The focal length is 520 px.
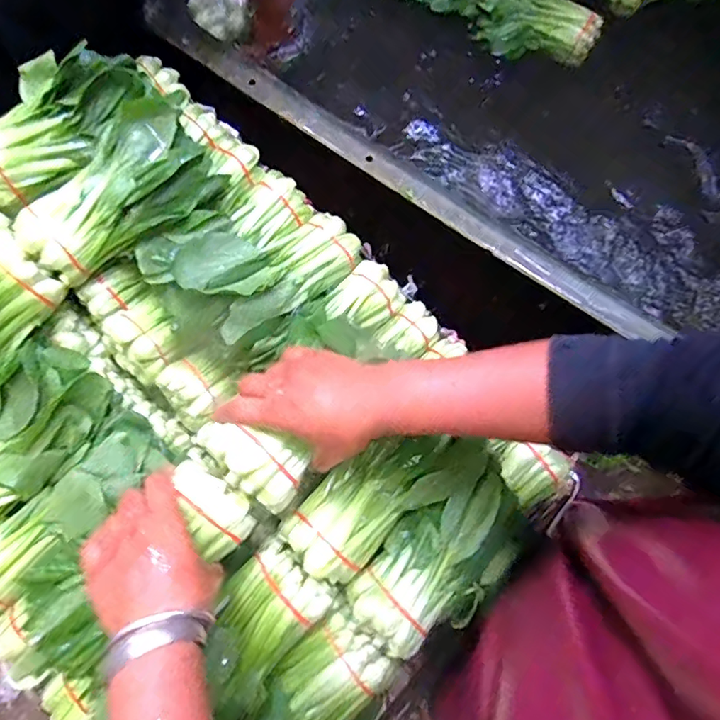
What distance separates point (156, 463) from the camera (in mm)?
528

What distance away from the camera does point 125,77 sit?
1.929ft

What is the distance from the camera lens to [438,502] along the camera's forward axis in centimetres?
48.0

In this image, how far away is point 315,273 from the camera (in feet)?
2.02

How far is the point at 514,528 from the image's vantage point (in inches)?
20.53

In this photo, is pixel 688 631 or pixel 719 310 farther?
pixel 719 310

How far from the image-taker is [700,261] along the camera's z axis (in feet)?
2.27

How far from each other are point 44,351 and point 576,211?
0.68m

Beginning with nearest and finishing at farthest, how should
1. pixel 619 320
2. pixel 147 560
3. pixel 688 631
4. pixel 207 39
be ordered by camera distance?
pixel 688 631 < pixel 147 560 < pixel 619 320 < pixel 207 39

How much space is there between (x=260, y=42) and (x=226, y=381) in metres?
0.54

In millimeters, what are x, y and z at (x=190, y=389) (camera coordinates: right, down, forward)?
(-193, 33, 590)

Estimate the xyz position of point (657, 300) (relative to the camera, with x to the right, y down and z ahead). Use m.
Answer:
(0.390, -0.079, 0.681)

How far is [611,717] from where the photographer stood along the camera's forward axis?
0.25 meters

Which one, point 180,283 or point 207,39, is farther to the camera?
point 207,39

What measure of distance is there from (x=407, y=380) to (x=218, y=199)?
0.40 metres

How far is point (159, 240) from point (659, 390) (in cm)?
51.1

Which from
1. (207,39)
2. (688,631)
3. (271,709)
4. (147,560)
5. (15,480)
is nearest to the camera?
(688,631)

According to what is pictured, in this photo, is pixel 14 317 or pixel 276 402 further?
pixel 14 317

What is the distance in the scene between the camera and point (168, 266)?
0.56 m

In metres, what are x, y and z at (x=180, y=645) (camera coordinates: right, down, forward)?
(-0.116, 0.184, 0.335)

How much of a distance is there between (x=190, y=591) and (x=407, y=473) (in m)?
0.20

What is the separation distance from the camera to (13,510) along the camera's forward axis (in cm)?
55.9

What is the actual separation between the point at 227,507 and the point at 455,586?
0.722 feet
